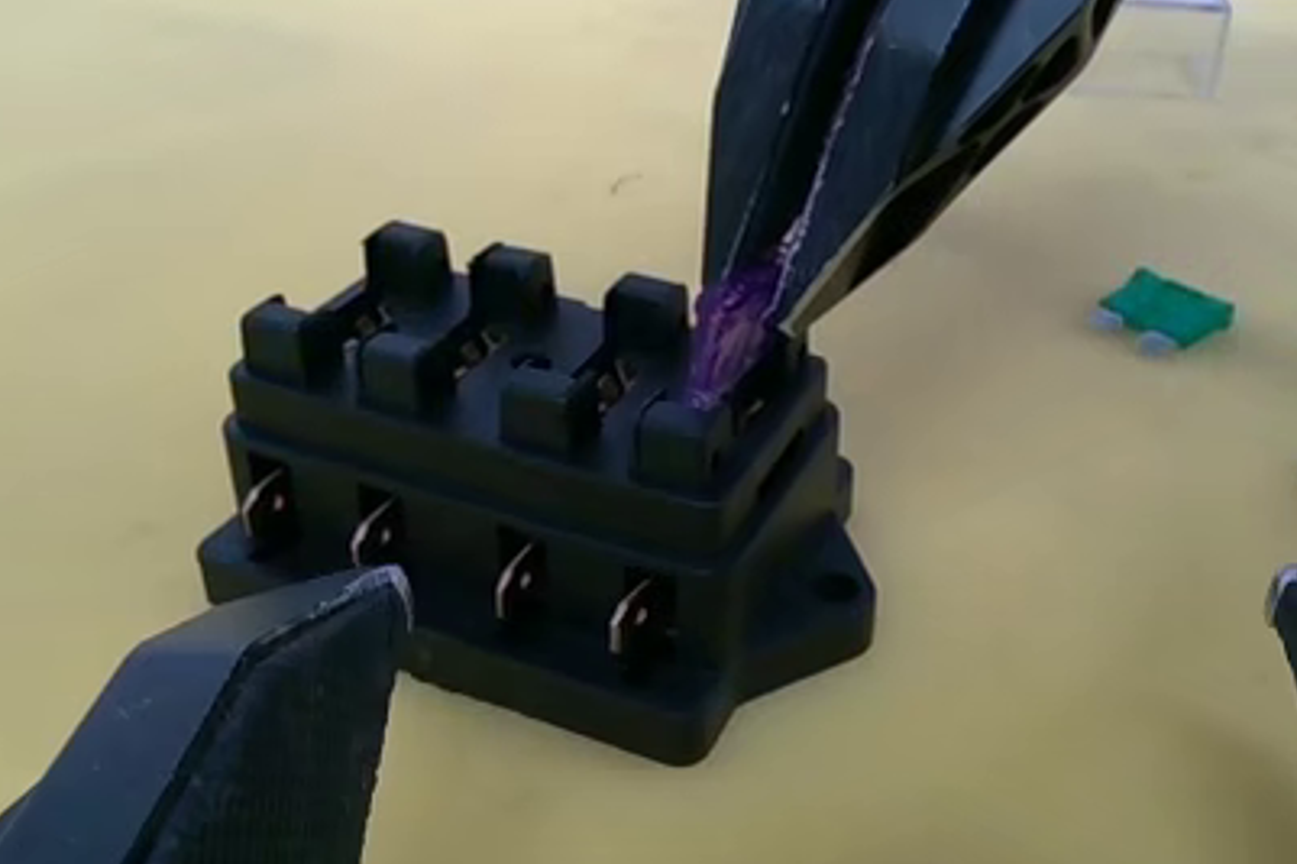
### Someone directly in front of the camera, looking back at it, wants to face the green fuse. Should they turn right or left?
Left

### Does hugging the right side of the frame give more or less clearance from the green fuse than hugging the left side?
Less

